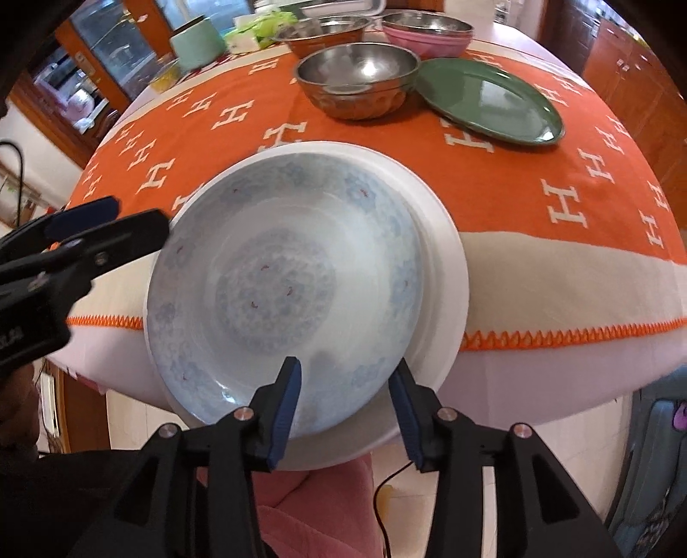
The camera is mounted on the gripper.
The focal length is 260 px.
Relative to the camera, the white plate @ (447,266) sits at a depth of 5 inches.
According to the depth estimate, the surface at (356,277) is 6 inches from the camera.
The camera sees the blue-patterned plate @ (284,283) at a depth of 6 inches.
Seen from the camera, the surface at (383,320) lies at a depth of 5 inches.
